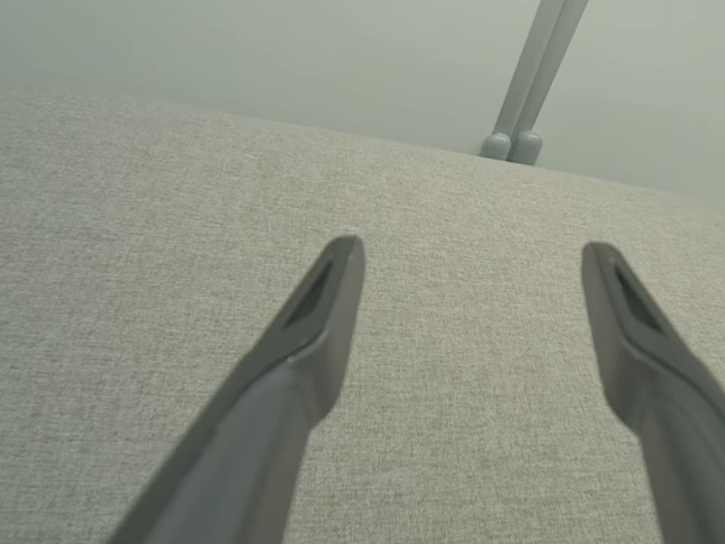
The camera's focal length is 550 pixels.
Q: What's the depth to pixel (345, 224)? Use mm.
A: Maybe 307 mm.
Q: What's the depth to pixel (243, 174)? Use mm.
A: Maybe 326 mm.
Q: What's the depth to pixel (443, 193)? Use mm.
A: Maybe 353 mm.
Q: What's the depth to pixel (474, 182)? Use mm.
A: Maybe 373 mm.
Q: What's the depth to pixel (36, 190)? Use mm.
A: Maybe 286 mm.
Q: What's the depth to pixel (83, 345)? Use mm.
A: Maybe 228 mm.
